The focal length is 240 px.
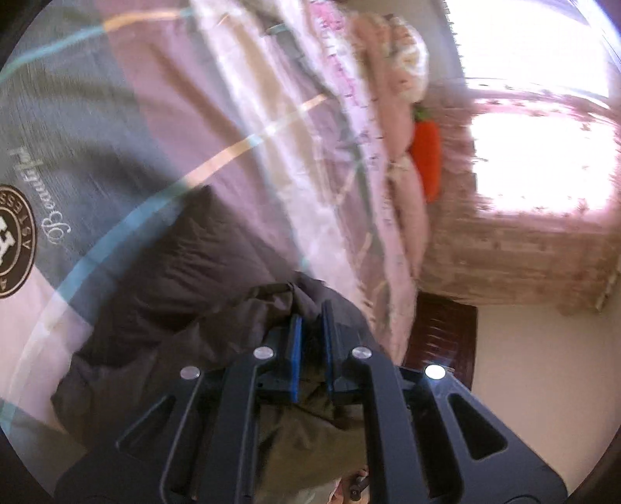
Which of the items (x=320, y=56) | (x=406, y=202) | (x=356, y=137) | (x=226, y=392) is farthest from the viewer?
(x=406, y=202)

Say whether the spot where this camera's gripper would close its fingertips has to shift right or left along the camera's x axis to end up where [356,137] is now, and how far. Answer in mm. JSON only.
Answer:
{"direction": "right", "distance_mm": 115}

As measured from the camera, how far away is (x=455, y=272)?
150.2 centimetres

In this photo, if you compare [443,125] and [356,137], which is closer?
[356,137]

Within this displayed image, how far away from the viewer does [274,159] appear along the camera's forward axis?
11.33 inches

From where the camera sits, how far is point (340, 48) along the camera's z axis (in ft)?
1.586

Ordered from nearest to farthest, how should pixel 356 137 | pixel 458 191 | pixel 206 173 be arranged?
1. pixel 206 173
2. pixel 356 137
3. pixel 458 191

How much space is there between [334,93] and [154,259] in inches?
18.96

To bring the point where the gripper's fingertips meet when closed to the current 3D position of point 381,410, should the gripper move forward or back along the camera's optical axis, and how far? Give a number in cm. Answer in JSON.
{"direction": "back", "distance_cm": 8.3}

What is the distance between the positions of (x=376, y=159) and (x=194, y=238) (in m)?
0.692

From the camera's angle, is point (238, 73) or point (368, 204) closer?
point (238, 73)

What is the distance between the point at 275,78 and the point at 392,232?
734 mm

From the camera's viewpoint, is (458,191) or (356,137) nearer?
(356,137)

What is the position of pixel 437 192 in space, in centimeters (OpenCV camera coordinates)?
(74.8, -32.4, 123.9)

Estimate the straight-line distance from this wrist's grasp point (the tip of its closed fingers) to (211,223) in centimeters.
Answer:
10.0

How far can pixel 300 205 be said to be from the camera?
0.343 metres

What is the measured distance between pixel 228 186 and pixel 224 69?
14.3 centimetres

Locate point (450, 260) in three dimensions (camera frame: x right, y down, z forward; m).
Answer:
(0.982, 0.092, 1.473)

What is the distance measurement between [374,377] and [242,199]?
22.6 cm

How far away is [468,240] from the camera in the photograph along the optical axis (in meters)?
1.330

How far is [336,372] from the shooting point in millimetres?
70

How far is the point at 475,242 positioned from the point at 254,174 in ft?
5.115

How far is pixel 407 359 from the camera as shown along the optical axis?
150.2 centimetres

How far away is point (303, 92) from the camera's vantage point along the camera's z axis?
0.336 metres

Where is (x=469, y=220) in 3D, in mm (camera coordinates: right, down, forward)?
(990, -173, 1250)

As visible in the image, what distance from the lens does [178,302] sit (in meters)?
0.138

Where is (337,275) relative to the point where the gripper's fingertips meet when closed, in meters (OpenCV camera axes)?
(0.053, 0.019, 0.326)
